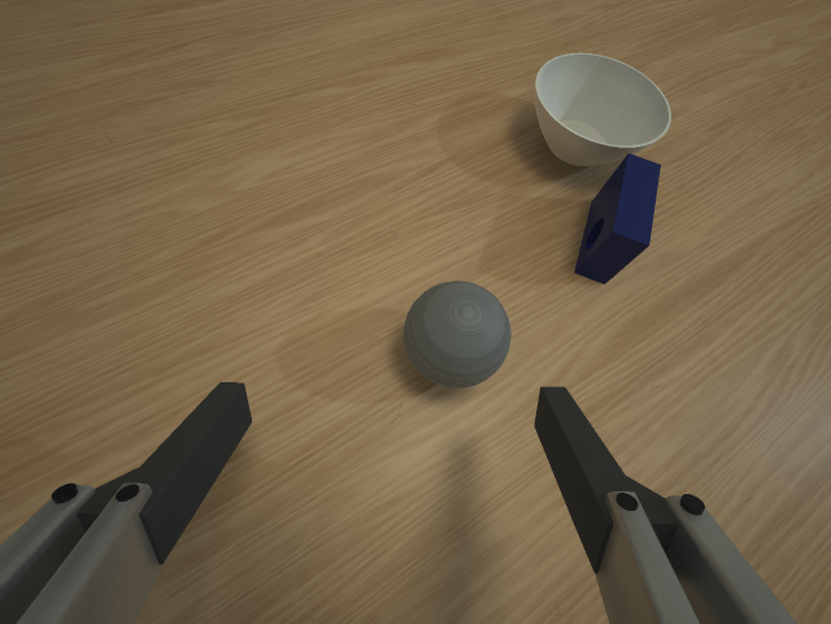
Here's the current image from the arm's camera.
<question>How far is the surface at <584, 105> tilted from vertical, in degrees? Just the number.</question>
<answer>38</answer>
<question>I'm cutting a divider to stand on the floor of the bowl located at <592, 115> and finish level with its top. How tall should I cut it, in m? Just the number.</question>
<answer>0.040</answer>
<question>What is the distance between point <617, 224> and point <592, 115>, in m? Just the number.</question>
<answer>0.154</answer>
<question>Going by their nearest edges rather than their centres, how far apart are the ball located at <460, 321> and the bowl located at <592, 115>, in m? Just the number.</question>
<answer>0.139</answer>
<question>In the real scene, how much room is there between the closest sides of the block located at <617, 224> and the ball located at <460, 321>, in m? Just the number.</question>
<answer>0.081</answer>
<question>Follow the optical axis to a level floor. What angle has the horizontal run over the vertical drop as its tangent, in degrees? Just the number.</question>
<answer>25</answer>
